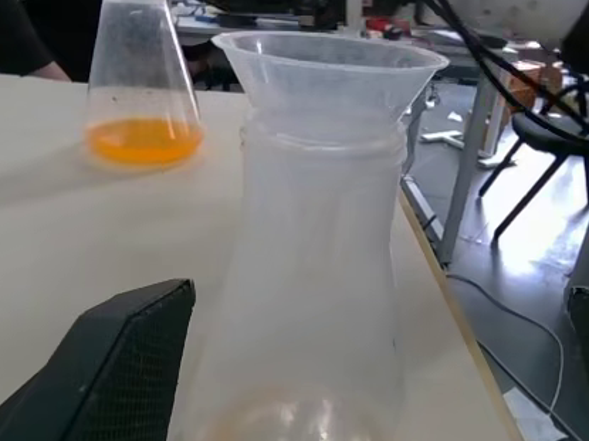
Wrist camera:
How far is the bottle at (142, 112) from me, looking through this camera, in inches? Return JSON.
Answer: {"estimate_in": 15.6}
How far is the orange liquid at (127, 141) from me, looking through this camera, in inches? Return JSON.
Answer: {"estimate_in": 15.9}
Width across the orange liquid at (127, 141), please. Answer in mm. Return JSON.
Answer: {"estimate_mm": 34}
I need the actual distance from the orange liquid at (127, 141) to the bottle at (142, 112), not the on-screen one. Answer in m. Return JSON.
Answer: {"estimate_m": 0.025}
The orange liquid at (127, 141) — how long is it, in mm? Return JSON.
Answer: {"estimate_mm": 81}
